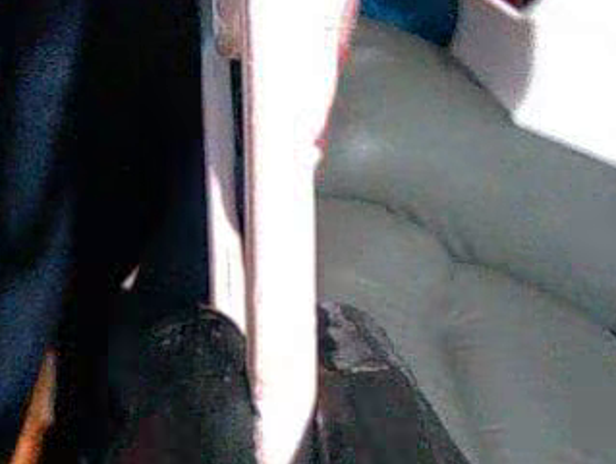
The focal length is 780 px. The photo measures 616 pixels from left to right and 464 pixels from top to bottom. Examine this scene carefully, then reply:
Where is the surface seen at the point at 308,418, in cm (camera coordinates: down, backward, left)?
(1.7, -7.0, 0.0)

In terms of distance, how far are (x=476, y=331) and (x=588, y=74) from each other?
1.118ft

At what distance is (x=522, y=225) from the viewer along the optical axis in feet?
3.177

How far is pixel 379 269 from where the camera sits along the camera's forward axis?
0.852 metres

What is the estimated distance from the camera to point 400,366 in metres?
0.077

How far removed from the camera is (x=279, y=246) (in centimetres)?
7.3

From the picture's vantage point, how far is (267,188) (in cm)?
7.4

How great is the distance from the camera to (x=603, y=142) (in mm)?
1023

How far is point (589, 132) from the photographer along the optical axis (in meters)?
1.015

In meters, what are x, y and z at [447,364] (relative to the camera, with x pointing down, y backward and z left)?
(0.137, -0.822, -0.140)

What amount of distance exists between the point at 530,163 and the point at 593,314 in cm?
21.3

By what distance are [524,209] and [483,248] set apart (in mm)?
64

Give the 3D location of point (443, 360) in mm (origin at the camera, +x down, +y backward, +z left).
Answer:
(133, -822, -136)

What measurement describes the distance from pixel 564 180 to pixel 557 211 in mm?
40

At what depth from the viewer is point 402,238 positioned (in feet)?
2.978

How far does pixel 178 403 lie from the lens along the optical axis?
68 millimetres

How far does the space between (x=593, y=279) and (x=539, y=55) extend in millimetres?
279
